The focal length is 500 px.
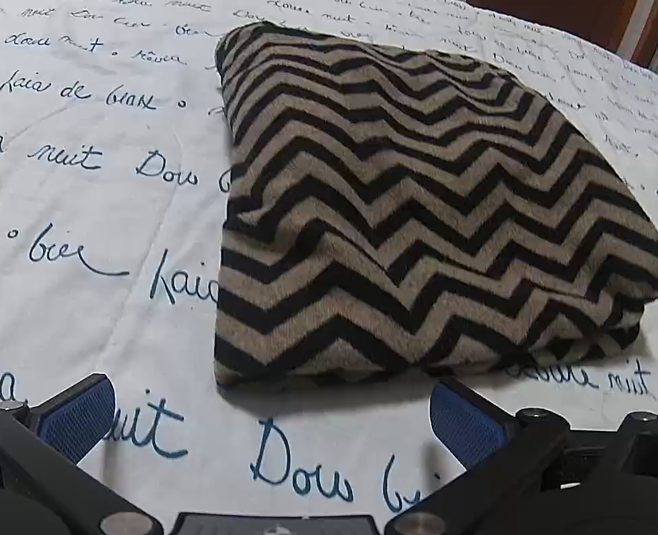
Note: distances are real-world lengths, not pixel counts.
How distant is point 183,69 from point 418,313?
25.7 centimetres

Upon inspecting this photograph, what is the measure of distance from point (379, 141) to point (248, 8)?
31.5 centimetres

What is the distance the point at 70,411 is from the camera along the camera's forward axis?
0.109m

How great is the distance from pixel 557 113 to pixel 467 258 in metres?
0.123

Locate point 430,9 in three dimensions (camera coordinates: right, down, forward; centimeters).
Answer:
(14.1, -33.8, 59.1)

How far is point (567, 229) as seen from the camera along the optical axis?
0.770 ft

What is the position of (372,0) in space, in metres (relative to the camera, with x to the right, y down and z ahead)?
(0.062, -0.335, 0.567)

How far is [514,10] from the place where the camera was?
7.212 ft

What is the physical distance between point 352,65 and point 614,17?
8.940 feet

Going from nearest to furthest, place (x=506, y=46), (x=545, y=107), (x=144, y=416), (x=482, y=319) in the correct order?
(x=144, y=416) → (x=482, y=319) → (x=545, y=107) → (x=506, y=46)

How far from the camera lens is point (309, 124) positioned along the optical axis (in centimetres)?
22.2

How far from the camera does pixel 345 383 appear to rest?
190mm

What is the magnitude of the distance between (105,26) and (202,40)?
0.093 m

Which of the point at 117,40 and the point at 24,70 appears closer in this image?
the point at 24,70

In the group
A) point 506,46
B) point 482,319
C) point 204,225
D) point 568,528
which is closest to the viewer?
point 568,528

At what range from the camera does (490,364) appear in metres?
0.202

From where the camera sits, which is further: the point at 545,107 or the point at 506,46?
the point at 506,46

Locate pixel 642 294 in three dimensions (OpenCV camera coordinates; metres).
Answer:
(0.155, 0.013, 0.212)

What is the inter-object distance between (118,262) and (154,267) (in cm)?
1.7

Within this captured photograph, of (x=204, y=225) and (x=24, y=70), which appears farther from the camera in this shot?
(x=24, y=70)

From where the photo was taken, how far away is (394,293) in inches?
7.42

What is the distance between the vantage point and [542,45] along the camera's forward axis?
60.4cm

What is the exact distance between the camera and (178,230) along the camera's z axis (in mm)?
225
